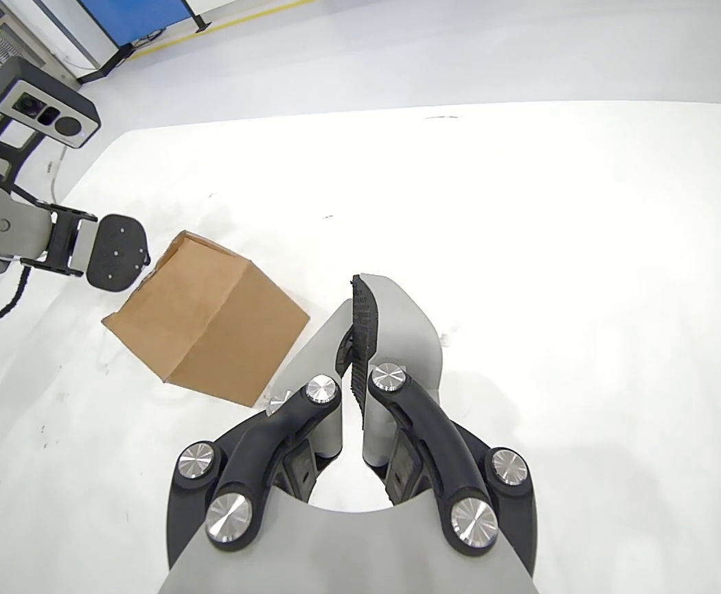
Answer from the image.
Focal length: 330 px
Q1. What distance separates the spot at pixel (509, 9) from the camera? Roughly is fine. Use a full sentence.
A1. The photo places the spot at pixel (509, 9) at a depth of 1.46 metres.

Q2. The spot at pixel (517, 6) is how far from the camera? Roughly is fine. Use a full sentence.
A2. The camera is separated from the spot at pixel (517, 6) by 1.46 metres.

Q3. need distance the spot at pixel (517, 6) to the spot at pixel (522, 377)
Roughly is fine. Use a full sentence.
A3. The Euclidean distance from the spot at pixel (517, 6) to the spot at pixel (522, 377) measures 2.02 metres.

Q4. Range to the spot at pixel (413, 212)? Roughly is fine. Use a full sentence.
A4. The distance from the camera to the spot at pixel (413, 212) is 0.27 metres.

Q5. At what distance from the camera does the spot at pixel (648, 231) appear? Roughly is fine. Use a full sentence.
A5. The depth of the spot at pixel (648, 231) is 0.20 metres.

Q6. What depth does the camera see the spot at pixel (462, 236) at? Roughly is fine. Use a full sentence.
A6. In this image, the depth of the spot at pixel (462, 236) is roughly 0.24 metres.

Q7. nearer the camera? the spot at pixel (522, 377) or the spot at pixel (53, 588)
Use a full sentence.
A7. Between the spot at pixel (522, 377) and the spot at pixel (53, 588), the one that comes first in depth is the spot at pixel (522, 377).

